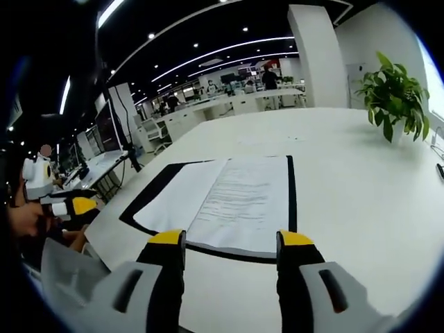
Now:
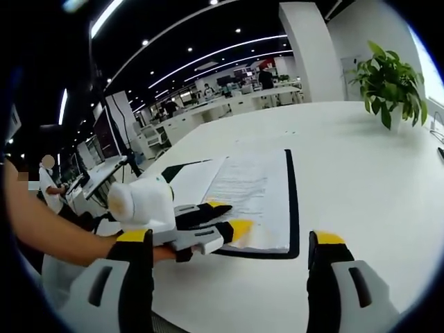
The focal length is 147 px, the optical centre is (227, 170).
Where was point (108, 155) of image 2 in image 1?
[109, 147]
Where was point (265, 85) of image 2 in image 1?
[268, 86]
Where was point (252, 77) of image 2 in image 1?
[256, 76]
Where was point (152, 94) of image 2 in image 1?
[155, 88]
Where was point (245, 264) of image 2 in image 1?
[245, 267]
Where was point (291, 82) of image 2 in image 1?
[295, 85]
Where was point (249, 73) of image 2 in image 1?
[253, 73]
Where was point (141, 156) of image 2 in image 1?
[140, 149]
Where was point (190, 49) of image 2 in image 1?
[196, 45]
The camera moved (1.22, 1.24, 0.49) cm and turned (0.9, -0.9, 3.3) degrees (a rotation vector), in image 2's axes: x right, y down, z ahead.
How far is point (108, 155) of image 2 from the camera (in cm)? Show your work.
In image 1: (109, 147)
Lens distortion: too large to triangulate
Estimated depth ≈ 57.4 cm
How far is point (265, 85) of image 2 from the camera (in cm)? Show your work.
In image 1: (268, 86)
Lens distortion: too large to triangulate
Estimated depth ≈ 376.6 cm
